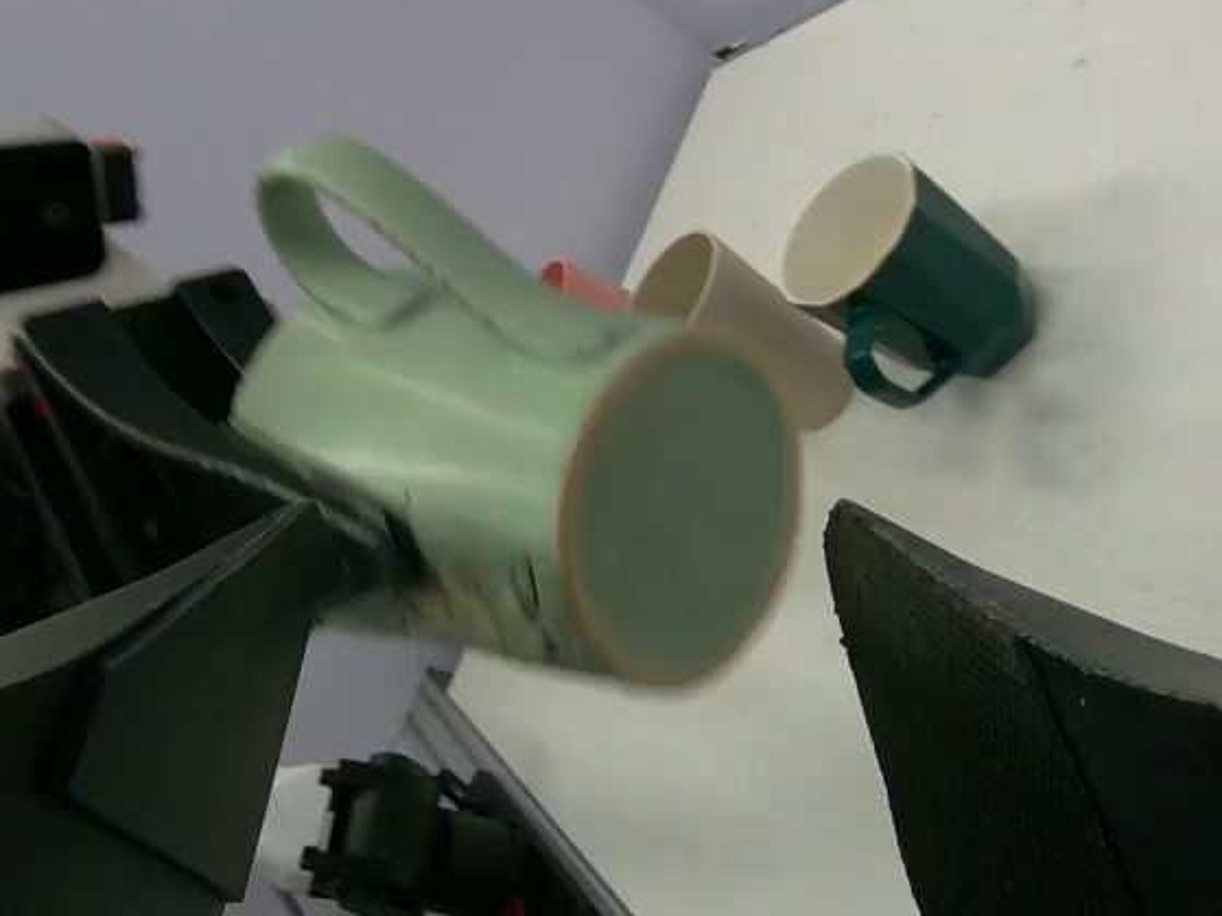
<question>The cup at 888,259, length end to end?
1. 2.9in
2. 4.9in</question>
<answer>2</answer>
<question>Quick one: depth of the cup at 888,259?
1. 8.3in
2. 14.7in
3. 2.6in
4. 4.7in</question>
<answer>2</answer>
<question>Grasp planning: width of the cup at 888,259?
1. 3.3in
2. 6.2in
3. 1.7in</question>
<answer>1</answer>
